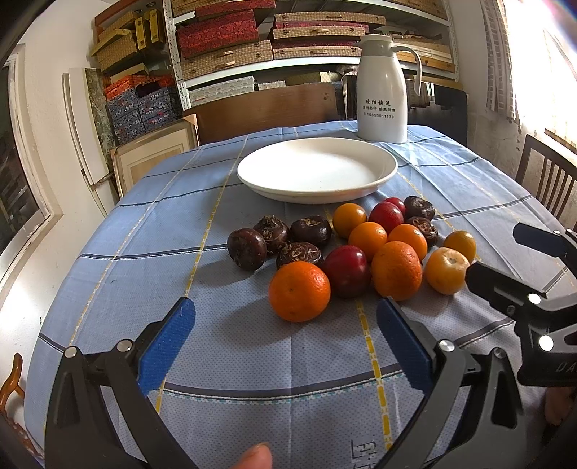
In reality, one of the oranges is 1.7 in wide.
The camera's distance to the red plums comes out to 6.3 in.
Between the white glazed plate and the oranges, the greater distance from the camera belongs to the white glazed plate.
